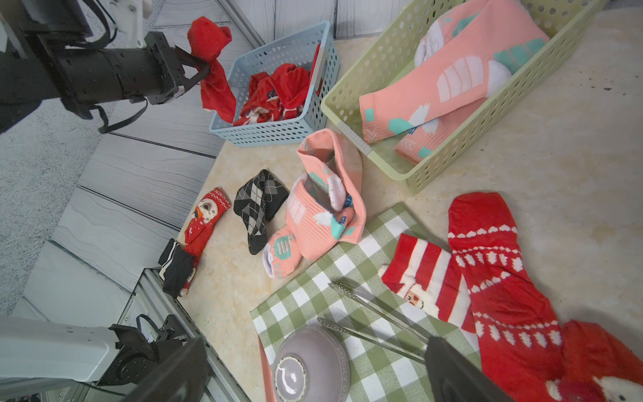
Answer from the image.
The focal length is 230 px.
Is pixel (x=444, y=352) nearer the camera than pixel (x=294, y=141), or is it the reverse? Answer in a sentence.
Between pixel (x=294, y=141) and pixel (x=444, y=352), the nearer to the camera turns out to be pixel (x=444, y=352).
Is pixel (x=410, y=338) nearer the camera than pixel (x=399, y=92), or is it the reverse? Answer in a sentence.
Between pixel (x=399, y=92) and pixel (x=410, y=338), the nearer to the camera turns out to be pixel (x=410, y=338).
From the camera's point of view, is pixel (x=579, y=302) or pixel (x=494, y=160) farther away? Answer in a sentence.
In terms of distance to the camera, between pixel (x=494, y=160) and pixel (x=579, y=302) the larger belongs to pixel (x=494, y=160).
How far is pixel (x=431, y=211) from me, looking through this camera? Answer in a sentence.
Along the camera's viewing axis, pixel (x=431, y=211) is 33 cm out.
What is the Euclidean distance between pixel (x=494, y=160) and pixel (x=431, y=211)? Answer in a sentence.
Between pixel (x=494, y=160) and pixel (x=431, y=211), the distance is 10 cm.
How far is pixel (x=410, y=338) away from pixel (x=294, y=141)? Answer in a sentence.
A straight line from pixel (x=410, y=338) to pixel (x=294, y=141) would be 40 cm long.
